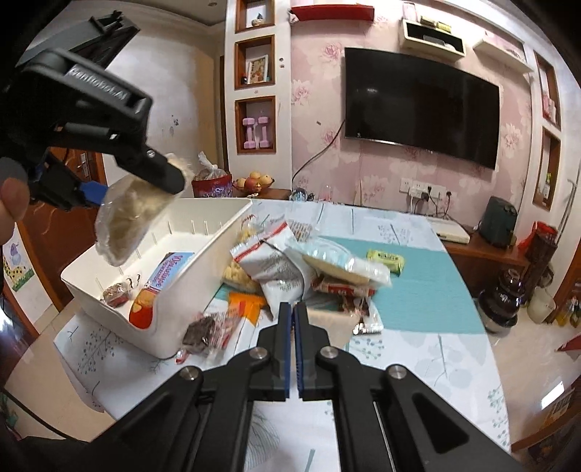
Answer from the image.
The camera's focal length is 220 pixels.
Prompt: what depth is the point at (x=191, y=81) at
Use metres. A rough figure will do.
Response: 1.9

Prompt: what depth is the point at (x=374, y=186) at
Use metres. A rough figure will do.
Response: 1.4

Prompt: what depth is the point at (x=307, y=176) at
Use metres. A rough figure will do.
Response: 1.5

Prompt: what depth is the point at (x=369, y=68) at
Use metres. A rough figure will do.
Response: 0.9

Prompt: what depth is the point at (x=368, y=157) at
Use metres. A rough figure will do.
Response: 1.3

